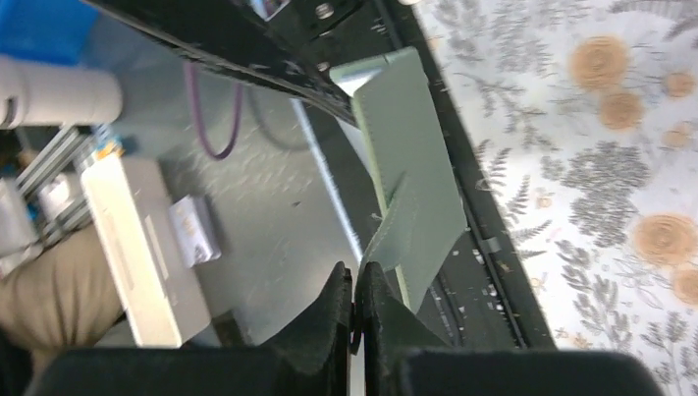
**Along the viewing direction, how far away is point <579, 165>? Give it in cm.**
34.3 cm

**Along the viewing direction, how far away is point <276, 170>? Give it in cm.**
50.5 cm

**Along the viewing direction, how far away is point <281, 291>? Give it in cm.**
53.0 cm

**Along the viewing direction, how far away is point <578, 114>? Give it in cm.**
33.8 cm

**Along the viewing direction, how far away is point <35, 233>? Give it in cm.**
80.5 cm

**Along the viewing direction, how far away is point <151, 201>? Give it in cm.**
58.2 cm

